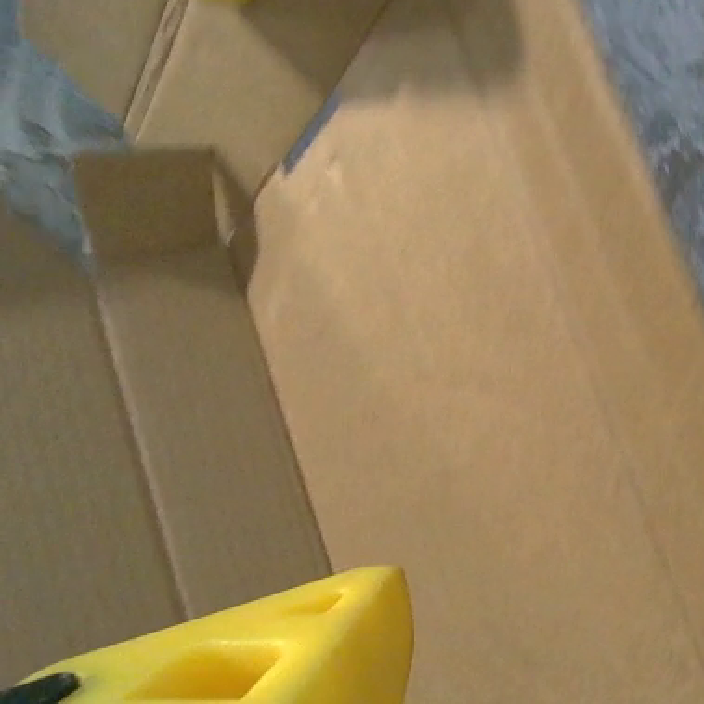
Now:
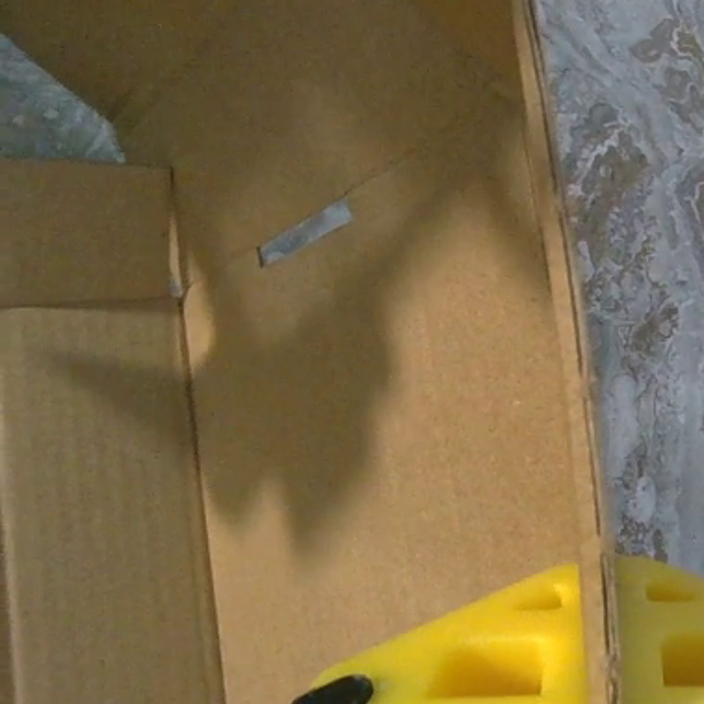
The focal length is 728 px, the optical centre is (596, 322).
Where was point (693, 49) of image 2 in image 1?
out of view
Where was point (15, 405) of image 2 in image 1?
[229, 326]
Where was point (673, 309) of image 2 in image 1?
out of view
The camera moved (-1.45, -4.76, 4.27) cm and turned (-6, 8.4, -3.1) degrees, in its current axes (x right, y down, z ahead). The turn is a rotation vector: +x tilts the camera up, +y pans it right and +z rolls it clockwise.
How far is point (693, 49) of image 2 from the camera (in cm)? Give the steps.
Match in image 1: out of view, so can't triangulate
Estimated depth ≈ 34.6 cm
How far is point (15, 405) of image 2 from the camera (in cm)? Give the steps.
Match in image 1: (229, 326)
Lens distortion: too large to triangulate
Estimated depth ≈ 16.3 cm
